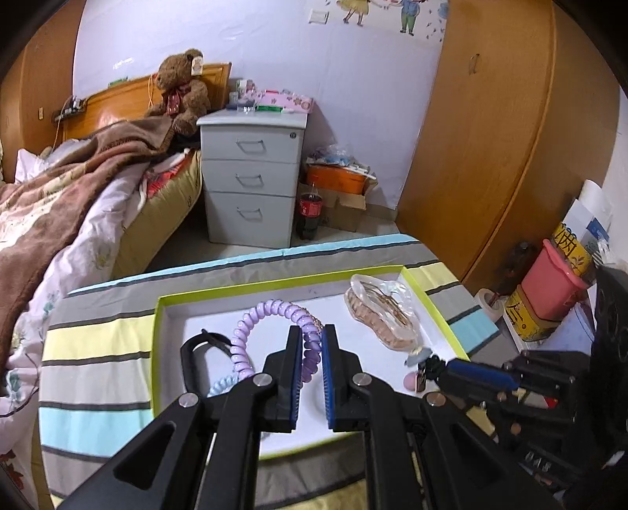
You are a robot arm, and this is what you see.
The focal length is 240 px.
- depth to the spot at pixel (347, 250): 34.0 cm
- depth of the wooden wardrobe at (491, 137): 52.7 cm
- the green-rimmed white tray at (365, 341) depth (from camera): 23.4 cm
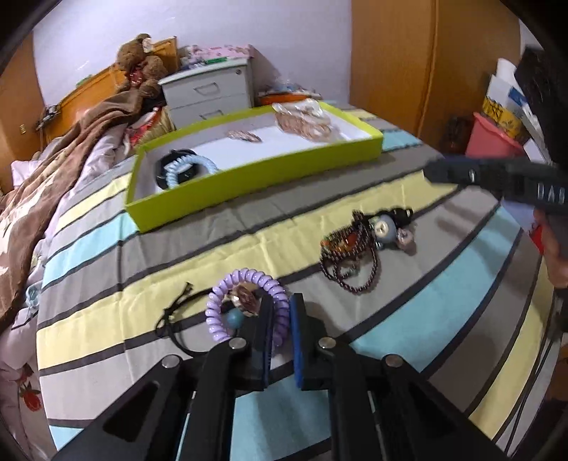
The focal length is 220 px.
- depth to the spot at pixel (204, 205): 18.4 cm
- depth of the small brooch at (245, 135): 26.7 cm
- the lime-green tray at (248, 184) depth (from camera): 18.9 cm
